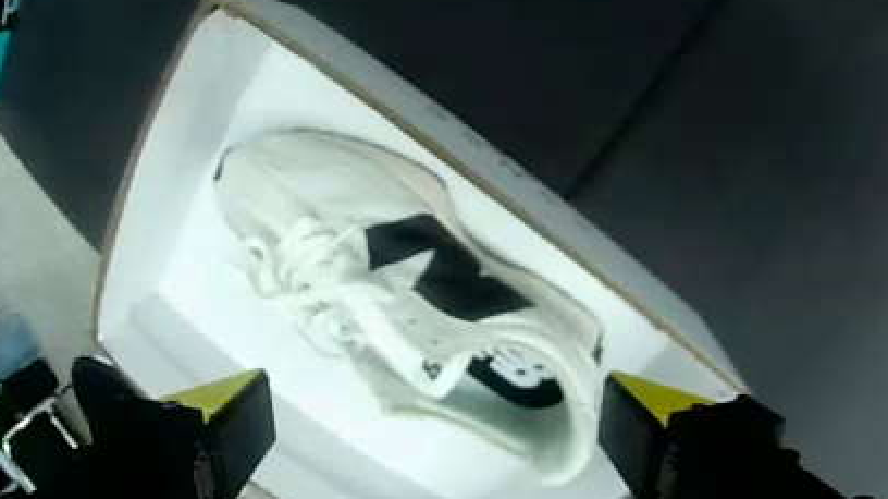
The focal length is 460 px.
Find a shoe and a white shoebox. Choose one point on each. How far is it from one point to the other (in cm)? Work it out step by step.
Shoe: at (358, 242), depth ≈ 24.8 cm
White shoebox: at (425, 493), depth ≈ 37.5 cm
Gap across the image ≈ 25.4 cm
Depth gap = 37.5 − 24.8 = 12.7 cm
Straight-line distance = √(gap across the image² + depth gap²) = √(25.4² + 12.7²) = 28.4 cm
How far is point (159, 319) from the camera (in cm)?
34.7
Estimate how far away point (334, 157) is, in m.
0.269
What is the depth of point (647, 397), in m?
0.091
